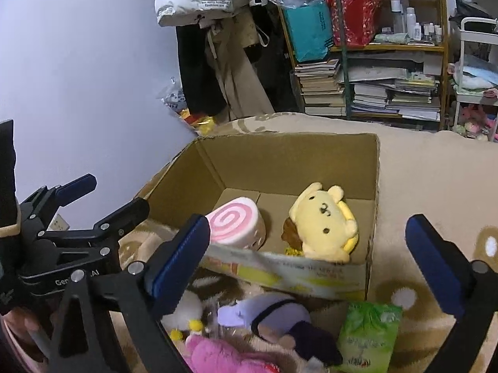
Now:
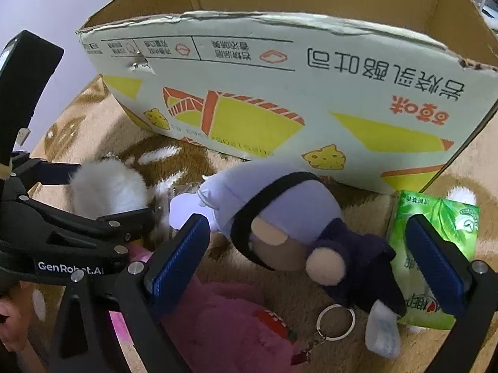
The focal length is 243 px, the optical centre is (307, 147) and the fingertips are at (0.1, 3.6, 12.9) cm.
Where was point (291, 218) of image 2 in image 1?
[276, 322]
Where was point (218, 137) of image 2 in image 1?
[242, 276]
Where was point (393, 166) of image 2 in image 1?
[337, 291]
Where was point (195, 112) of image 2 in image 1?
[226, 266]
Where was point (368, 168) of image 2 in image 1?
[325, 292]
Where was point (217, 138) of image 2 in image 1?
[242, 276]
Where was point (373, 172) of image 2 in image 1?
[329, 293]
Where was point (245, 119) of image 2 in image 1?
[254, 273]
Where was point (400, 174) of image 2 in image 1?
[345, 293]
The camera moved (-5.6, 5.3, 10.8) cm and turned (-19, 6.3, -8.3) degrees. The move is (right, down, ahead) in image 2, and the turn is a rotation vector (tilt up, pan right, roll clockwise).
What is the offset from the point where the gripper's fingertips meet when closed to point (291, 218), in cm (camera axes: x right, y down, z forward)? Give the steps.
In image 1: (276, 322)
Lens distortion: too large to triangulate
Depth ≈ 8.8 cm
Right of the camera = (x - centre x) × depth / focal length = (291 - 307) × 8.8 / 243 = -0.6 cm
Down from the camera = (y - centre y) × depth / focal length = (218 - 147) × 8.8 / 243 = 2.6 cm
Offset = (right, down, depth) - fingertips = (-0.6, 2.6, 8.8) - (0.1, 3.6, 12.9) = (-0.7, -1.0, -4.1) cm
Between the fingers? no
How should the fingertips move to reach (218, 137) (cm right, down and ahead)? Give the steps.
In image 1: (242, 276)
Lens distortion: too large to triangulate
Depth ≈ 15.1 cm
Right of the camera ≈ -5.9 cm
Down from the camera ≈ -0.7 cm
Offset = (right, down, depth) - fingertips = (-5.9, -0.7, 15.1) - (0.1, 3.6, 12.9) = (-6.0, -4.3, 2.2) cm
Between the fingers? no
